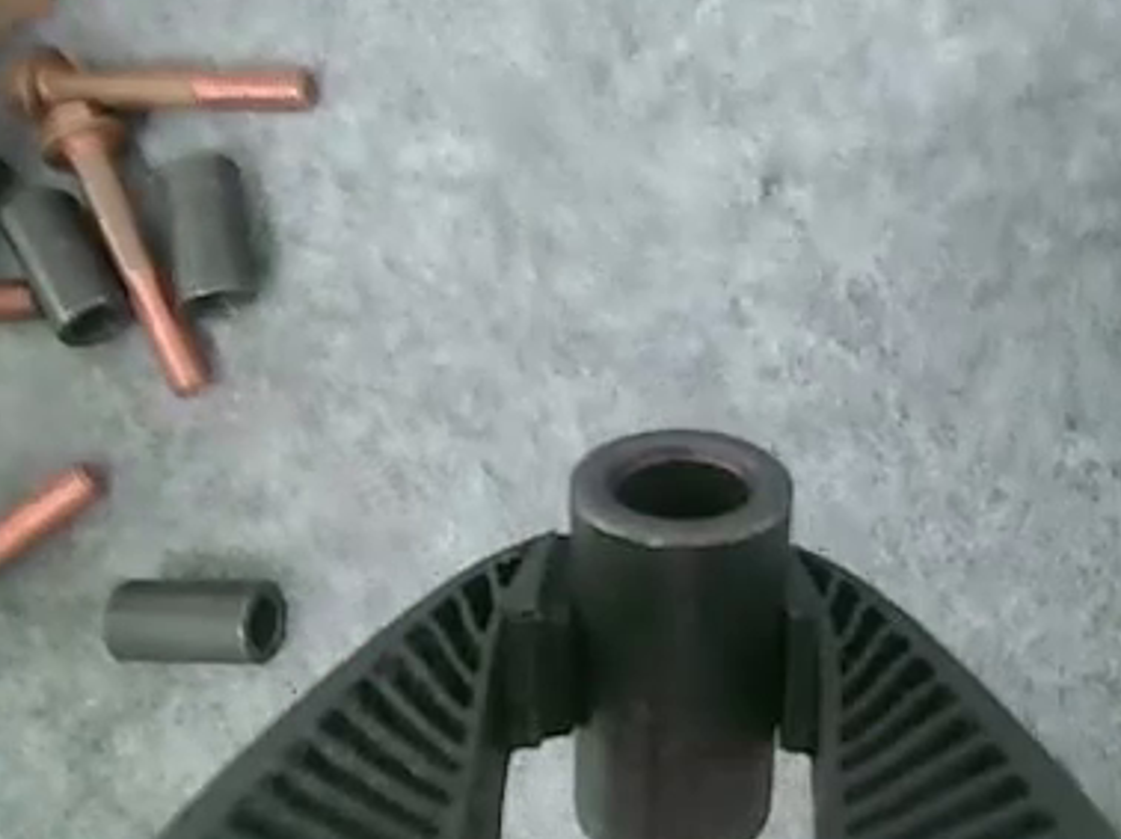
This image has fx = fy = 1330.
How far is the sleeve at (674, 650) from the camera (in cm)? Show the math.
Physical span ≈ 2.0 cm
Edges: (573, 650), (787, 650)
Span in pixels = 787 - 573 = 214 px
Depth = focal length · physical span / span in pixels = 1330 · 2.0 / 214 = 12.4 cm
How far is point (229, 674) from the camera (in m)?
0.294
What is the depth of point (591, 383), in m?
0.292
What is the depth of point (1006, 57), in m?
0.288
